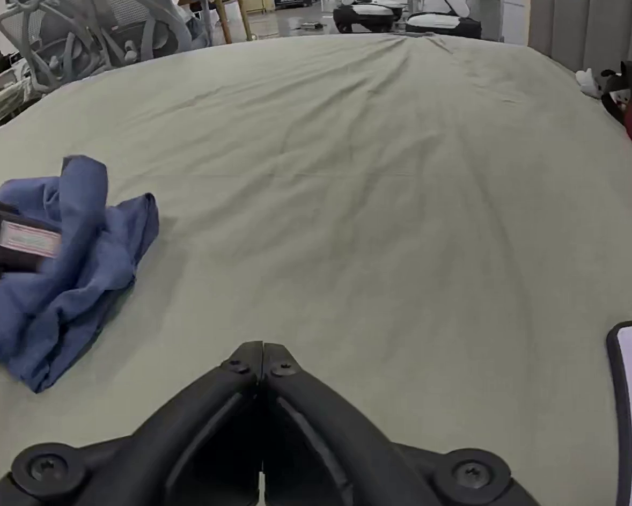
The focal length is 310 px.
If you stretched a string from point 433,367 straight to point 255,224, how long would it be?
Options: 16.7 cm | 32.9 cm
16.7 cm
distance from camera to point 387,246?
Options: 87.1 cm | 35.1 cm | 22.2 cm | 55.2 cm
22.2 cm
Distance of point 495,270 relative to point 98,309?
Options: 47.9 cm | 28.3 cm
28.3 cm
